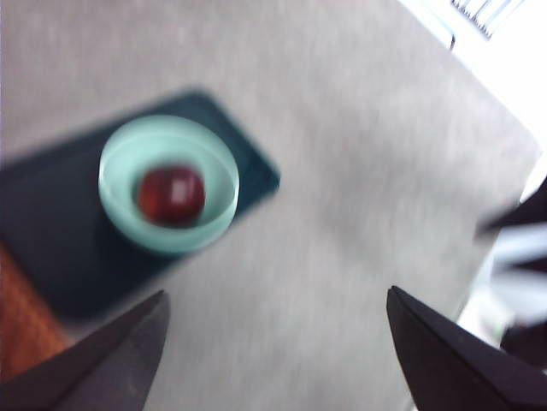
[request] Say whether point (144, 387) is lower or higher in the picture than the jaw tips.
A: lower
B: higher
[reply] A
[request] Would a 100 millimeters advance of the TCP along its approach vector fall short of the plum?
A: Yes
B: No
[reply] A
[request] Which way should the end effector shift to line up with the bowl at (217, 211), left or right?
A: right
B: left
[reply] B
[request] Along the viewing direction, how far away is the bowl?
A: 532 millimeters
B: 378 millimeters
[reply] B
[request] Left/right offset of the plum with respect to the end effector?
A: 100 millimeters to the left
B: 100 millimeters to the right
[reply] A
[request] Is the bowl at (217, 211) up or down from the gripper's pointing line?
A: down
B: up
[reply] A
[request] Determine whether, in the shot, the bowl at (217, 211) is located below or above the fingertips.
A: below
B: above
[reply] B
